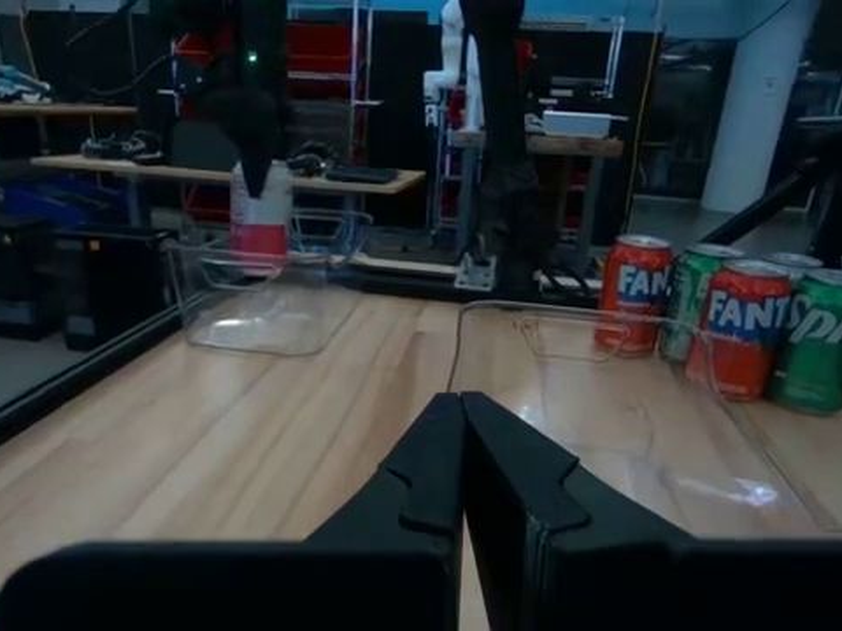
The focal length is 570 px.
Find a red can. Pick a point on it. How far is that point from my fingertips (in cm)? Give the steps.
Where the fingertips would meet: pixel (455, 420), depth ~ 11.0 cm
Red can: pixel (746, 304), depth ~ 49.6 cm
Forward = object depth - fingertip depth = 49.6 - 11.0 = 38.6 cm
Right of the fingertips ~ 29.2 cm
Down from the fingertips ~ -3.4 cm
Straight-line distance = sqrt(forward**2 + right**2 + down**2) = sqrt(38.6**2 + 29.2**2 + (-3.4)**2) = 48.5 cm
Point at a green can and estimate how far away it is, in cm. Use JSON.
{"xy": [832, 312], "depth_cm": 47.6}
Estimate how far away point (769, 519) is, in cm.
37.2
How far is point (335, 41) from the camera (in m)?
3.379
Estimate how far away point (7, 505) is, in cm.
34.8
